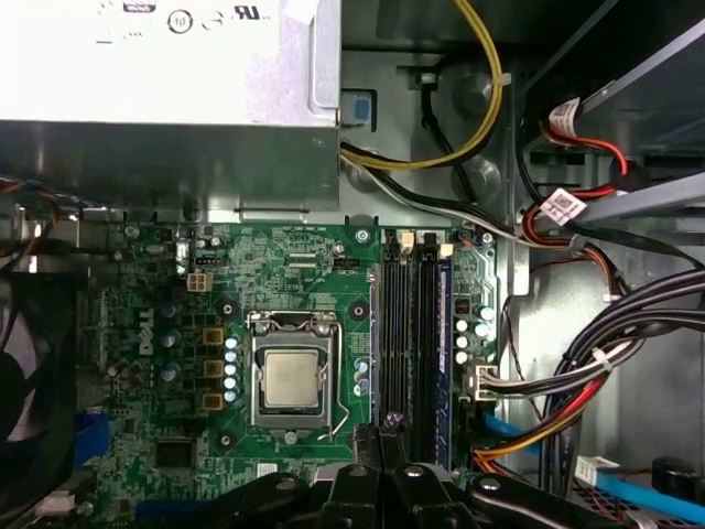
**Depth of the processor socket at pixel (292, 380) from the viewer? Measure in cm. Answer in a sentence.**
The processor socket at pixel (292, 380) lies at roughly 24.6 cm from the camera.

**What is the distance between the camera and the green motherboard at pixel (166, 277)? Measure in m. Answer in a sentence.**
The green motherboard at pixel (166, 277) sits 0.250 m from the camera.

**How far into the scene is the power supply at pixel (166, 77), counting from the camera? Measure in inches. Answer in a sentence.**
Measured from the camera, the power supply at pixel (166, 77) is 4.3 in away.

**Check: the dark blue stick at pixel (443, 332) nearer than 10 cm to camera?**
No.

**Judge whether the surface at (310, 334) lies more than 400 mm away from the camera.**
No.

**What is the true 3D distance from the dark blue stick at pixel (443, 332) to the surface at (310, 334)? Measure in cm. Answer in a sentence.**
The 3D distance between the dark blue stick at pixel (443, 332) and the surface at (310, 334) comes to 7.4 cm.

